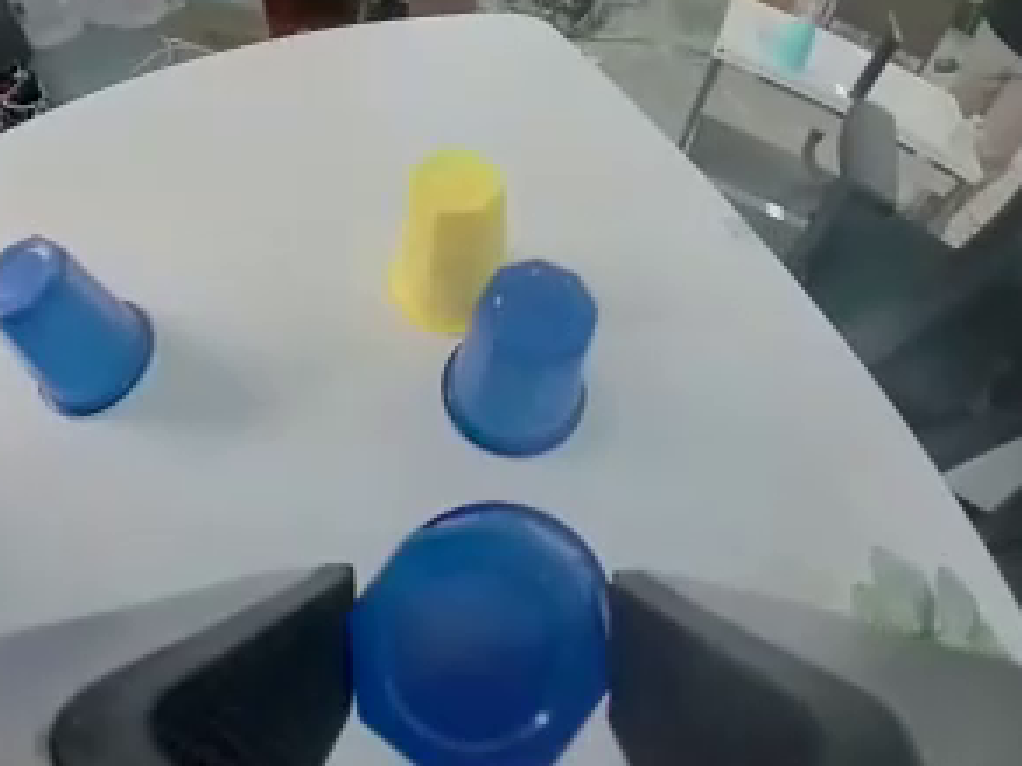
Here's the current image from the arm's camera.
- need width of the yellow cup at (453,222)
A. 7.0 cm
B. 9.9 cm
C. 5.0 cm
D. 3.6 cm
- C. 5.0 cm
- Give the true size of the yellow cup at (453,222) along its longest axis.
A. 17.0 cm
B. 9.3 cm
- B. 9.3 cm
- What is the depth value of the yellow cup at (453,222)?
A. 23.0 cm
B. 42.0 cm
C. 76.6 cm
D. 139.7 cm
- A. 23.0 cm
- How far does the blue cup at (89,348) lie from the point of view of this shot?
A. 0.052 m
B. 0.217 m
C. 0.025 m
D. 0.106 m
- B. 0.217 m
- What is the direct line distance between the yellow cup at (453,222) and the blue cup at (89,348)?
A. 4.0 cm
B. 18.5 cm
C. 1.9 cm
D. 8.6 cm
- B. 18.5 cm
